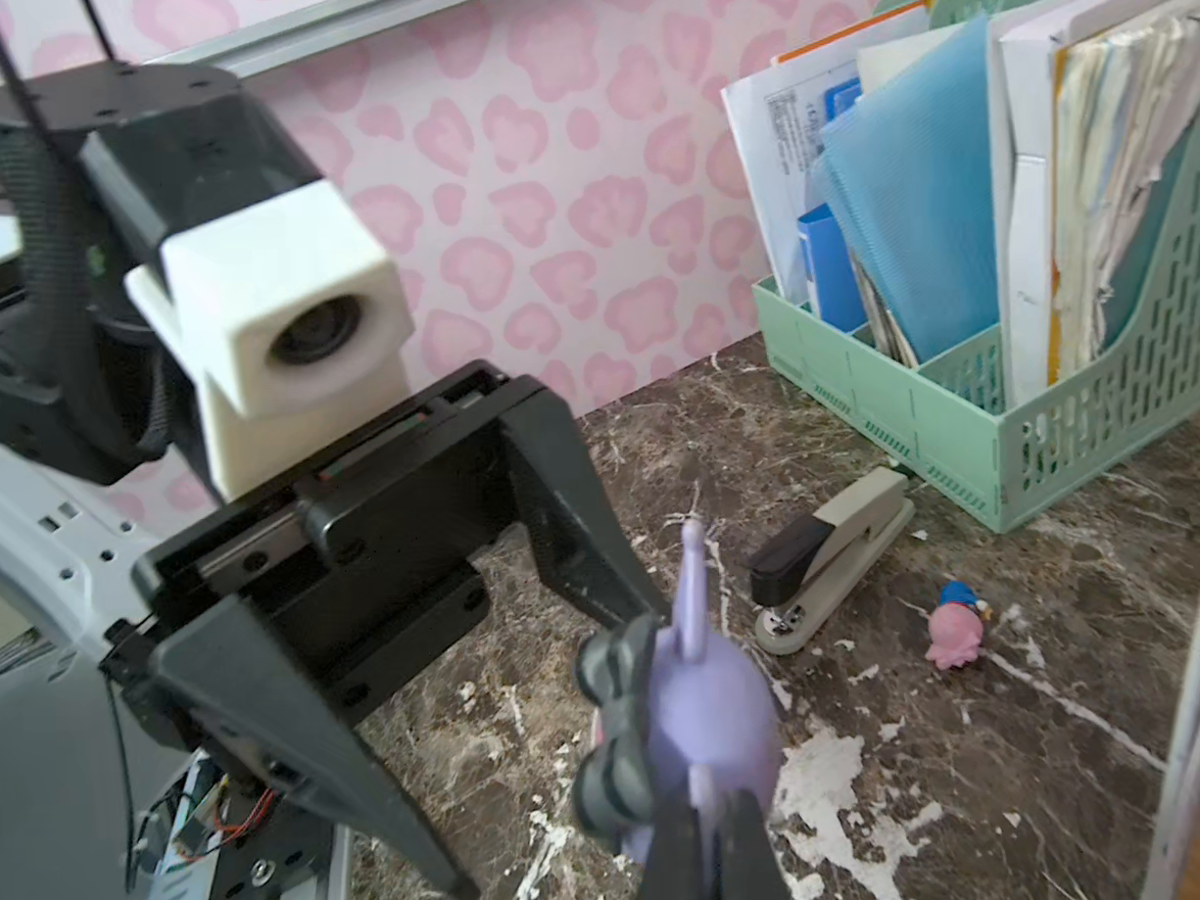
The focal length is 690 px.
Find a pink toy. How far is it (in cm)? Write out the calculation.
Pixel: (952, 622)
Edge pixels: (952, 666), (959, 581)
Apparent span = √((959 − 952)² + (666 − 581)²) = 85 px
True span ≈ 4.8 cm
Distance = focal length × true span / apparent span = 690 × 4.8 / 85 = 39.0 cm
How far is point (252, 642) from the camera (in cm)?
14.8
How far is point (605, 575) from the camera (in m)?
0.18
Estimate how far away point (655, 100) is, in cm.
69.8
